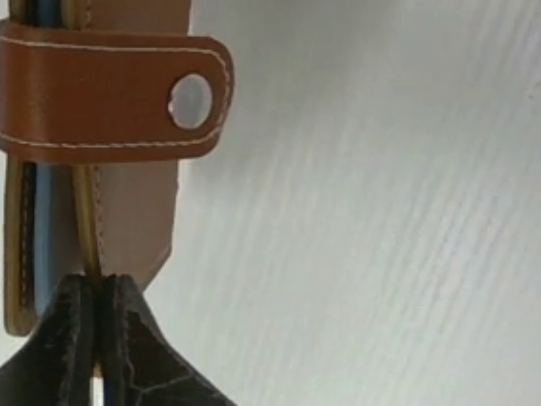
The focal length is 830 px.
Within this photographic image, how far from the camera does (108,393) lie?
0.302ft

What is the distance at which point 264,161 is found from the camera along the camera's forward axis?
0.24 m

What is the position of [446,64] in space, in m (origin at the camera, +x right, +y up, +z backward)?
(0.043, 0.035, -0.220)

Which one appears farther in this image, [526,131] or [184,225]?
[184,225]

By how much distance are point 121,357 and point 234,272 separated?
154 mm

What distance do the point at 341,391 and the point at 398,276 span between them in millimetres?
44

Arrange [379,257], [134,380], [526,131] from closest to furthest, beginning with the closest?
[134,380] → [526,131] → [379,257]

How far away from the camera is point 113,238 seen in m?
0.14

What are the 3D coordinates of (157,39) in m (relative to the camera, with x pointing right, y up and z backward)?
(-0.019, 0.027, -0.134)

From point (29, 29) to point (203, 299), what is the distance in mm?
150

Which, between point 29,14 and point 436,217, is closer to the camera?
point 29,14

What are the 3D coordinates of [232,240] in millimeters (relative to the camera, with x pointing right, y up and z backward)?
(-12, -11, -249)

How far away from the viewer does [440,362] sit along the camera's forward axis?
256mm

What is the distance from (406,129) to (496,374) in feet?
0.26

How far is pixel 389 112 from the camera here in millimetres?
227

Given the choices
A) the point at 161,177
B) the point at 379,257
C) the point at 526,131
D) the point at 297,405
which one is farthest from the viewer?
the point at 297,405

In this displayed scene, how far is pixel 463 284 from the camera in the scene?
0.24m

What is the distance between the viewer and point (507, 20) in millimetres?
214

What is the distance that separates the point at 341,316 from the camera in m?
0.26

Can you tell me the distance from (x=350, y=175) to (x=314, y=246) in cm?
2.5

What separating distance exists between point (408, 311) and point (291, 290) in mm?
33

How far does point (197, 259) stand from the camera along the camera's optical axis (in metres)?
0.25

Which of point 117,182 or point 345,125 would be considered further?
point 345,125
